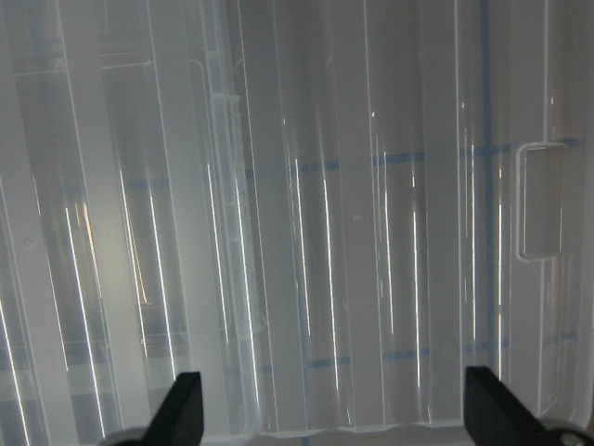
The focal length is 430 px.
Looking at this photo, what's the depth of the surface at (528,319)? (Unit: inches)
21 inches
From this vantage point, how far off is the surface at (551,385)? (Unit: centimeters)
55 centimeters
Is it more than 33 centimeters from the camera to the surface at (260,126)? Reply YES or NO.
YES
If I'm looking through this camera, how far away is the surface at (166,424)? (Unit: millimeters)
114 millimeters
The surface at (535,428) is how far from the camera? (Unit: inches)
4 inches
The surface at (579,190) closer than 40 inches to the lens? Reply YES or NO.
YES
